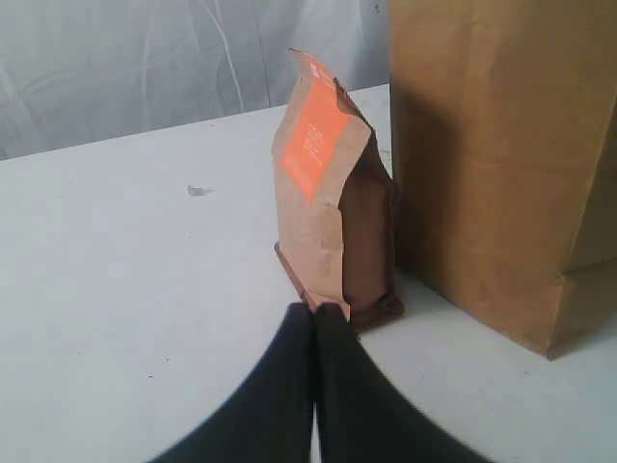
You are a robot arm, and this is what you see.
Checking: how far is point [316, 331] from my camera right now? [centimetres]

Its depth is about 9.9 centimetres.

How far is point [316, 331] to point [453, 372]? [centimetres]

approx 23.5 centimetres

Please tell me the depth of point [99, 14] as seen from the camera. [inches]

Roughly 27.3 inches.

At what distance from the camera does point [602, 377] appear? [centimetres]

About 28.7 centimetres.

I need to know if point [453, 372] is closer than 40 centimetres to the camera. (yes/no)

yes

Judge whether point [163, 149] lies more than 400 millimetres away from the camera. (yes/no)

yes

